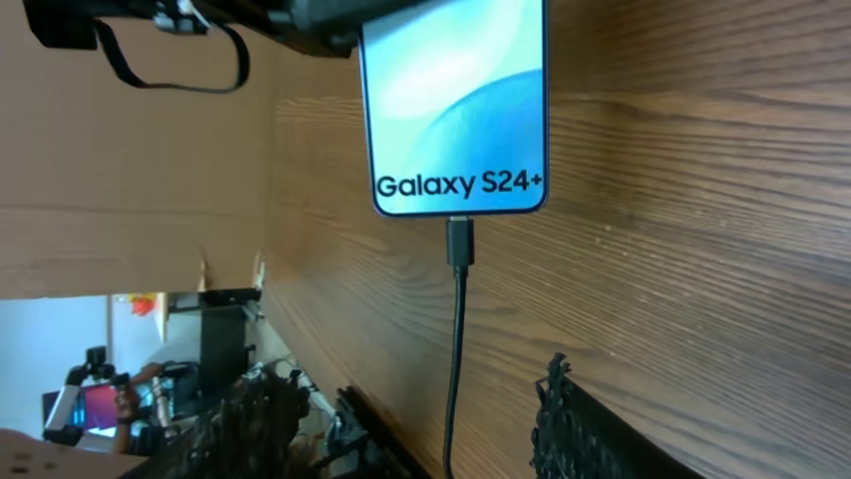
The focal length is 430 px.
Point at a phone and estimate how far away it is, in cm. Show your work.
Position in the image: (454, 52)
Edge pixels: (365, 108), (547, 107)
Span in the image = sqrt((547 - 365)^2 + (108 - 107)^2) = 182 px
Physical span ≈ 7.3 cm
Depth = focal length * physical span / span in the image = 430 * 7.3 / 182 = 17.2 cm
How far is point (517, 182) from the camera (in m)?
0.174
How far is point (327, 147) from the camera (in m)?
0.620
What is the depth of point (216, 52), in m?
0.719
